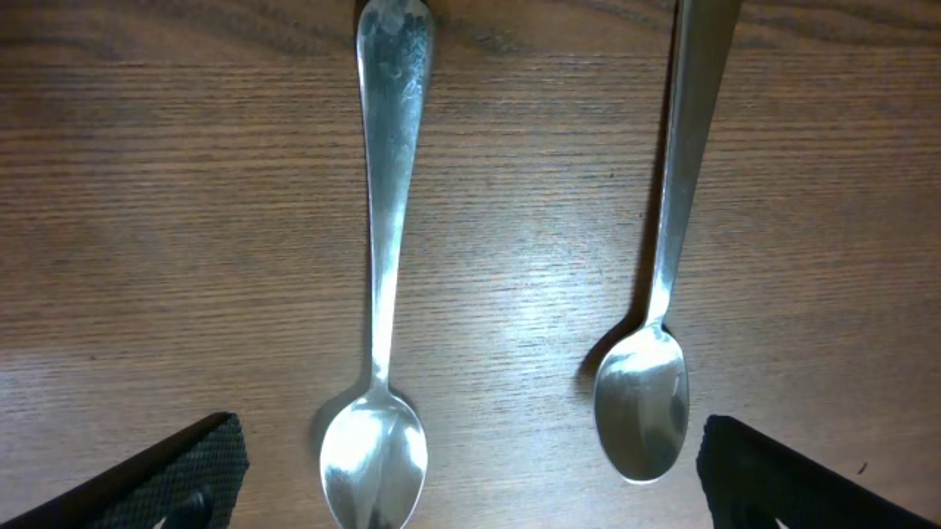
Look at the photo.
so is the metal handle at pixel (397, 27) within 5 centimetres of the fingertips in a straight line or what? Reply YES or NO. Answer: NO
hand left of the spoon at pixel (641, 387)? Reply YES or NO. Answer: YES
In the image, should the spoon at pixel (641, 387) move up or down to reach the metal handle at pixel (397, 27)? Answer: up
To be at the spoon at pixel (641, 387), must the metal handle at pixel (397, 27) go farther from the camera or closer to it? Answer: farther
